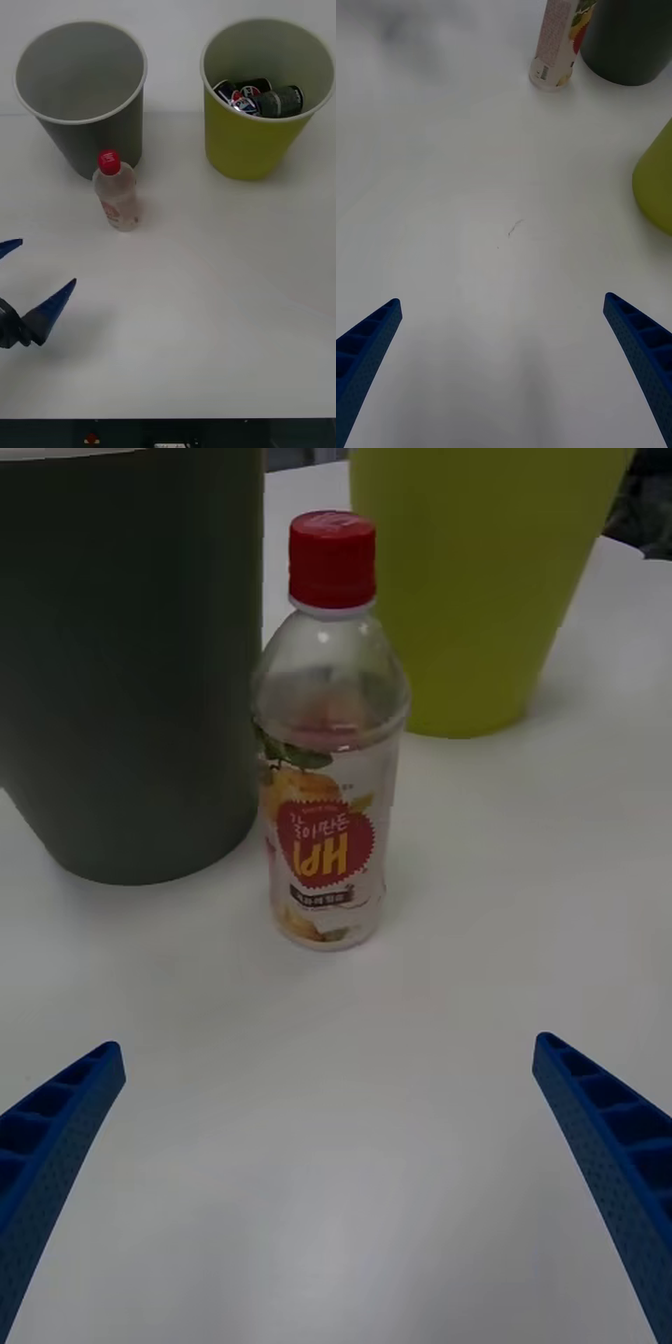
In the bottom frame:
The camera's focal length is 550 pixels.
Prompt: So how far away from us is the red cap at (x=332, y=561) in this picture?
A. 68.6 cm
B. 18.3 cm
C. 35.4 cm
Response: B.

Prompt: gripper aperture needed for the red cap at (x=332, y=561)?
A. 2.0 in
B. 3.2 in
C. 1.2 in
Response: C.

